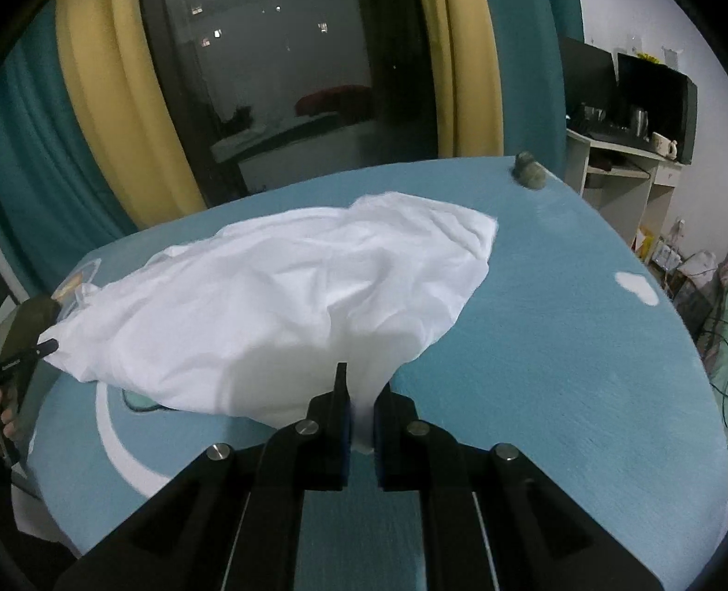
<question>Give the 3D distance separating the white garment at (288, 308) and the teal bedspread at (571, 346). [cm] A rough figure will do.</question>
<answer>18 cm</answer>
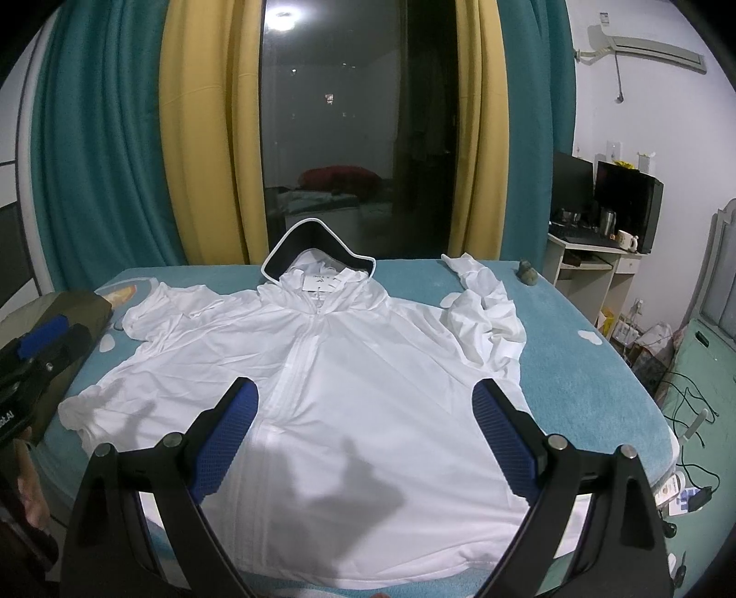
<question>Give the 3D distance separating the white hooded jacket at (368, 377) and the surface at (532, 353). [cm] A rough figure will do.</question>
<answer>24 cm</answer>
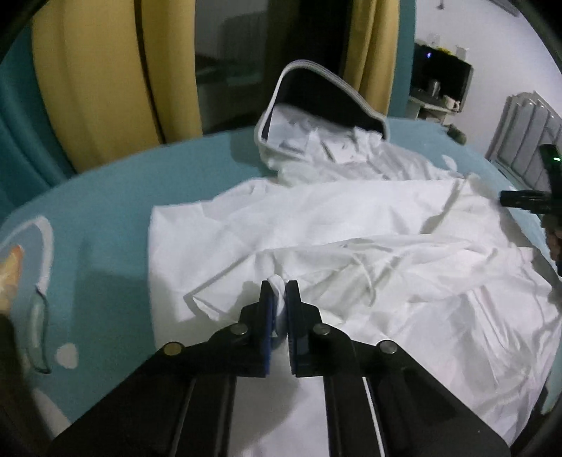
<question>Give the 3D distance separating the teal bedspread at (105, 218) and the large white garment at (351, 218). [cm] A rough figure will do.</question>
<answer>26 cm</answer>
